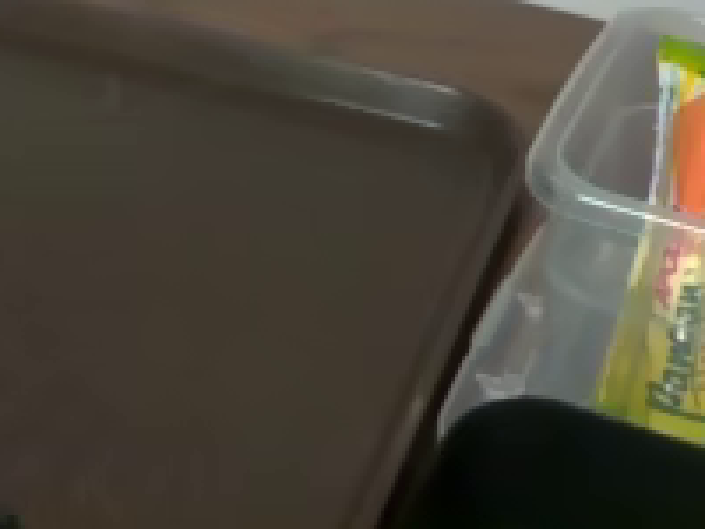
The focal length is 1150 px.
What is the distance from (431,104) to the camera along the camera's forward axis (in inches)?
19.35

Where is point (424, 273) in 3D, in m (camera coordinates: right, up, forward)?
(0.027, -0.003, 0.407)

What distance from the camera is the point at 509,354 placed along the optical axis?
0.357m

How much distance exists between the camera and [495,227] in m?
0.418

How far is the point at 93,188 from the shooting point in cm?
43.9

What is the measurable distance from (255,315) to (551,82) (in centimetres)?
21.6

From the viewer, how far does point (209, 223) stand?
1.392 ft

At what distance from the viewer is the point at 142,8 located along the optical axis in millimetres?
566

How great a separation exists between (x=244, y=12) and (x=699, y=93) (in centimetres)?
29.2

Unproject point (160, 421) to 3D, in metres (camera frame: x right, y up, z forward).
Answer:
(-0.052, -0.044, 0.345)

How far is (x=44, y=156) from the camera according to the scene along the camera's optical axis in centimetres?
45.3

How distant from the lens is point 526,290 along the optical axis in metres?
0.377

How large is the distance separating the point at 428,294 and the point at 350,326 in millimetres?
32

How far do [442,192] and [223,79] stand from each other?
0.396 ft

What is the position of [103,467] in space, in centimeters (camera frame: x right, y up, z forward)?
(-6.4, -5.4, 33.0)

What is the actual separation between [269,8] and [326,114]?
0.107m

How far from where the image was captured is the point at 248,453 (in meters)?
0.335

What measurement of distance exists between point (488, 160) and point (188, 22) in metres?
0.170
